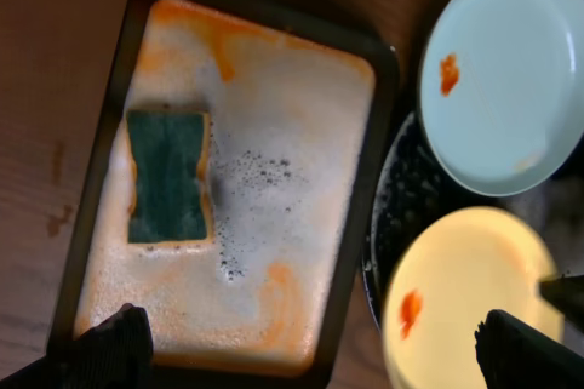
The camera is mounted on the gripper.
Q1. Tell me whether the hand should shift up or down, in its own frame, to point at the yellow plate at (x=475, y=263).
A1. Down.

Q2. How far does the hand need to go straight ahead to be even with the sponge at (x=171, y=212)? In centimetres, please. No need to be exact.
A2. 16 centimetres.

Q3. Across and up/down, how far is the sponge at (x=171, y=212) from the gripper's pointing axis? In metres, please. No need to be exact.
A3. Left 0.10 metres, down 0.06 metres.

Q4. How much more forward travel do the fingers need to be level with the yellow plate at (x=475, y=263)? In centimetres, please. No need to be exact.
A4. 22 centimetres.

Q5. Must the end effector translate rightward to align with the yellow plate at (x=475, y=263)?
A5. Yes.

